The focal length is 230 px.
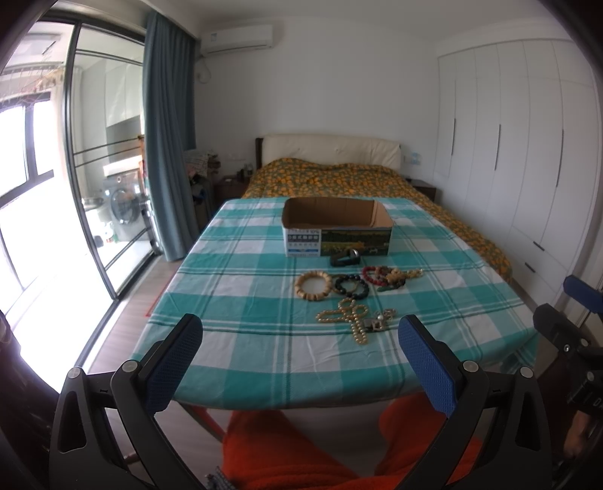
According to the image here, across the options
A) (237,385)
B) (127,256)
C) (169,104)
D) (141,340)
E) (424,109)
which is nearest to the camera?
(237,385)

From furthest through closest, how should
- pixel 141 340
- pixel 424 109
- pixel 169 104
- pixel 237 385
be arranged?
pixel 424 109 → pixel 169 104 → pixel 141 340 → pixel 237 385

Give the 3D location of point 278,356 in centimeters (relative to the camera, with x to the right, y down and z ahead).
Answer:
(-3.3, 16.8, 34.1)

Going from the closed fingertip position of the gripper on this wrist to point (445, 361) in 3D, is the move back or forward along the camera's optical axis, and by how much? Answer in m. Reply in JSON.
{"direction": "back", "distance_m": 0.062}

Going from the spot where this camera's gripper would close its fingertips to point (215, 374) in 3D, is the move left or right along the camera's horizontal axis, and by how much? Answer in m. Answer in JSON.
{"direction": "left", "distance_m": 0.128}

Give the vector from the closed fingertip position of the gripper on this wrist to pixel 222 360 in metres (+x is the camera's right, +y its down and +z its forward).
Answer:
(-0.122, 0.141, 0.195)

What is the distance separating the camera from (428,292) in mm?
462

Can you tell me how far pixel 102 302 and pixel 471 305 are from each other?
7.018 feet

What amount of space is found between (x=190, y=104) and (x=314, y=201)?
2.562 m

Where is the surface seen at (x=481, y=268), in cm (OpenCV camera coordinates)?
(52.9, 5.5, 52.3)

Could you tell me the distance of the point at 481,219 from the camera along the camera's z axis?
76.17 inches

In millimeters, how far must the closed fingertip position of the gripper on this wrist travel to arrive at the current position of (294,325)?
286

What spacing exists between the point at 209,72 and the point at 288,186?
182.8 cm

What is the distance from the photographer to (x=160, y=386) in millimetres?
65

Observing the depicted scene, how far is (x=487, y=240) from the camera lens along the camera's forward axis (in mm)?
1260

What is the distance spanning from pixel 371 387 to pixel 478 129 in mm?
2779

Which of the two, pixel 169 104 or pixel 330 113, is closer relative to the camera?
pixel 169 104

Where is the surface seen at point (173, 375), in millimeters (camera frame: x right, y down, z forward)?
(-52, 52, 76)

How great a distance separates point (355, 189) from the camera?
2.189 metres

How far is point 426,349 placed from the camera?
0.260 feet

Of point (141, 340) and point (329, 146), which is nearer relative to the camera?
point (141, 340)

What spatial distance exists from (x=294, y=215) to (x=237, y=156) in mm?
2286

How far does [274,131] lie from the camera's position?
99.01 inches

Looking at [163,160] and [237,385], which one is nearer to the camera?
[237,385]

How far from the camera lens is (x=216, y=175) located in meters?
2.657

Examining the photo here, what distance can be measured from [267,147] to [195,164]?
83.8 centimetres

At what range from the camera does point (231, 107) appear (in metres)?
2.335
